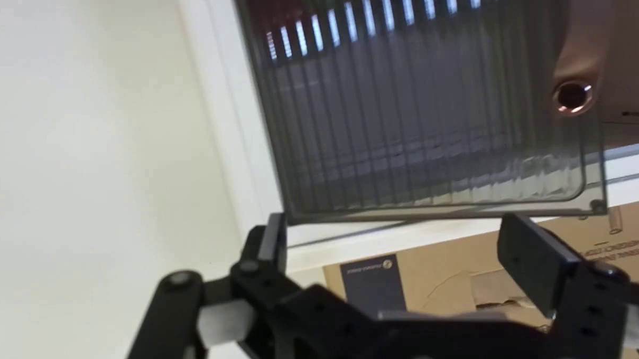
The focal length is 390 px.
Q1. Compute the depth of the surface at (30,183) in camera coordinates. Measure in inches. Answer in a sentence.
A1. The distance between the lens and the surface at (30,183) is 20.3 in.

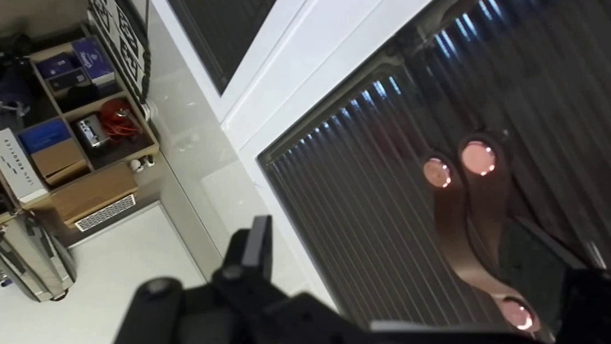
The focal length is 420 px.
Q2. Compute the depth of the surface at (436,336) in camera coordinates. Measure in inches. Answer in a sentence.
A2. The distance between the lens and the surface at (436,336) is 3.6 in.

